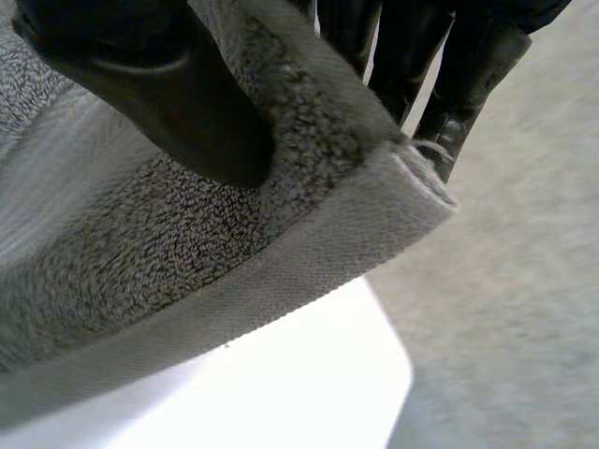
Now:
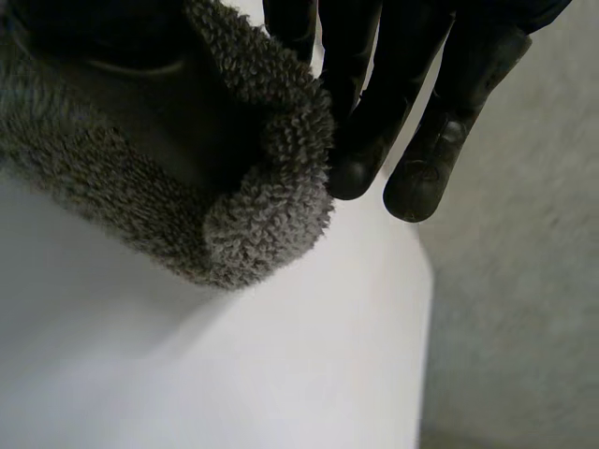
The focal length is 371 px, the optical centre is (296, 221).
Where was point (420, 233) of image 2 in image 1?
[401, 330]
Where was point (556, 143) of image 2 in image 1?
[513, 257]
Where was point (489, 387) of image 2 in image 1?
out of view
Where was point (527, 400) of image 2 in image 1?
out of view
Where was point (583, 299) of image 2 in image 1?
[561, 408]
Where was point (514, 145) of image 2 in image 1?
[476, 257]
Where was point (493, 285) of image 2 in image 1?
[473, 385]
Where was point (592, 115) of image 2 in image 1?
[541, 235]
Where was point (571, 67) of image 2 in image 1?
[516, 193]
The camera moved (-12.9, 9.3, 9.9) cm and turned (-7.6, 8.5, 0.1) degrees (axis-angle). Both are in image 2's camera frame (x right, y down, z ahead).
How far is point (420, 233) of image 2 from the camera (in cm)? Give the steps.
Match in image 1: (401, 330)
Lens distortion: small
Without the rotation = (401, 330) rotated by (7.6, -8.5, -0.1) degrees = (341, 276)
Parallax in x = 341 − 420 = -79 px
Pixels from centre = 341 − 296 = 45 px
Depth = (focal length × move right − pixels from centre × move ahead) ÷ parallax = (371 × (-12.9) − 45 × 9.9) ÷ (-79) = (-4785.9 − 445.5) ÷ (-79) = -5231.4 ÷ (-79) = 66.2 cm
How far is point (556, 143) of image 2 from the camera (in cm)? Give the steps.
Match in image 1: (513, 257)
Lens distortion: small
Without the rotation = (513, 257) rotated by (7.6, -8.5, -0.1) degrees = (444, 206)
Parallax in x = 444 − 556 = -112 px
Pixels from centre = 444 − 296 = 148 px
Depth = (focal length × move right − pixels from centre × move ahead) ÷ parallax = (371 × (-12.9) − 148 × 9.9) ÷ (-112) = (-4785.9 − 1465.2) ÷ (-112) = -6251.1 ÷ (-112) = 55.8 cm
